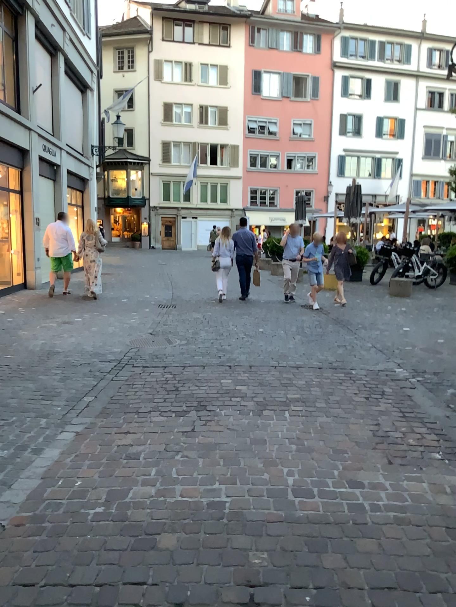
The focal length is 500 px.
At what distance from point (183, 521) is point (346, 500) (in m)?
0.83

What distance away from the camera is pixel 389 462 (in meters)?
2.98

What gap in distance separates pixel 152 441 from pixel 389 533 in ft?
5.32

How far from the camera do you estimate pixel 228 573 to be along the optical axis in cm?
198

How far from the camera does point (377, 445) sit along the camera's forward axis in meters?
3.22

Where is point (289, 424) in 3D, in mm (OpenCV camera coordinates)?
(449, 915, 3588)

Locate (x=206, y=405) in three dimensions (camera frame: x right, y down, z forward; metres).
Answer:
(-0.16, 0.88, 4.03)

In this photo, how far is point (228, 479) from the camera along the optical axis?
276 centimetres

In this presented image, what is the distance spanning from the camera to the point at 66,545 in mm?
2195

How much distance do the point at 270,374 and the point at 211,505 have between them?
2.45 meters

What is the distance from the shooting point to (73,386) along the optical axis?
14.8 ft

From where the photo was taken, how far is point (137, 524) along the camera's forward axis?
2.33 metres

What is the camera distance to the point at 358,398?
4219mm

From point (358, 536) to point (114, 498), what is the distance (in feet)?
4.00

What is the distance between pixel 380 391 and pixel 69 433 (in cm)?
263

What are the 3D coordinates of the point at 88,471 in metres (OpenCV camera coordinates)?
(-0.80, 1.01, 2.88)

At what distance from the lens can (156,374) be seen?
491 cm
